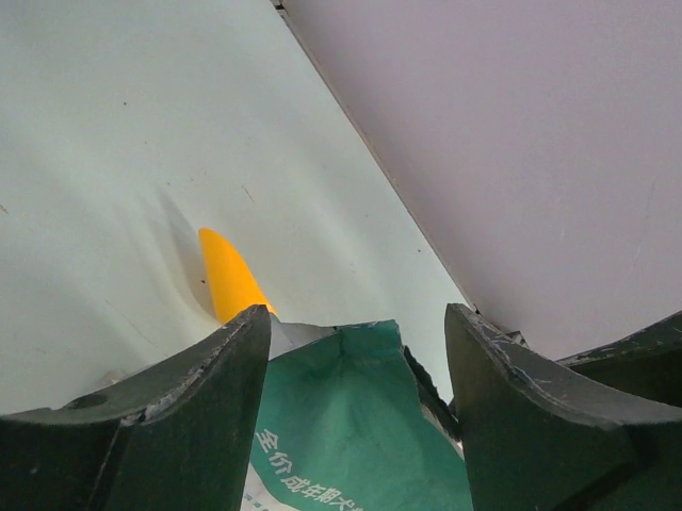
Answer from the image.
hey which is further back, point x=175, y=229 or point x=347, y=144 point x=347, y=144
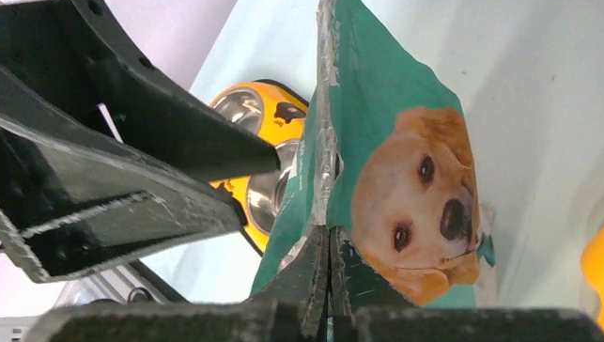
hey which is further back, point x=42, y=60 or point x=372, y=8 point x=372, y=8
